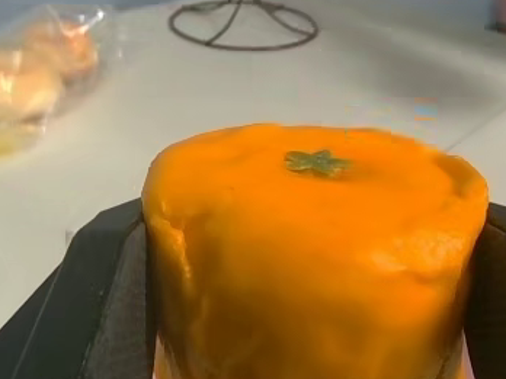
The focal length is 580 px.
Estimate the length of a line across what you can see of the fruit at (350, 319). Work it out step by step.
Physical span ≈ 4.3 cm
Edges: (157, 319), (461, 319)
Apparent span = 461 − 157 = 304 px
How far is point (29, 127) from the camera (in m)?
0.384
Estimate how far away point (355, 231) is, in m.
0.073
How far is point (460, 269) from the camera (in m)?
0.076
